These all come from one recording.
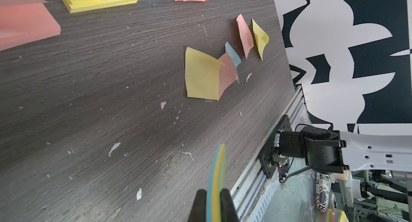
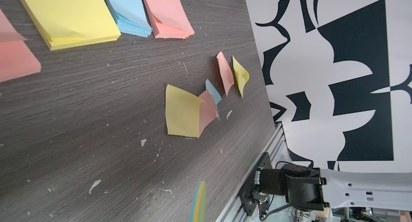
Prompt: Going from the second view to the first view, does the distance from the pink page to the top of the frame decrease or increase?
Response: Decrease

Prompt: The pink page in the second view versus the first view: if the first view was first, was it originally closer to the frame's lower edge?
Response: No

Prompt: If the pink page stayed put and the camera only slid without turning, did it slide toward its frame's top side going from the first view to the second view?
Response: Yes

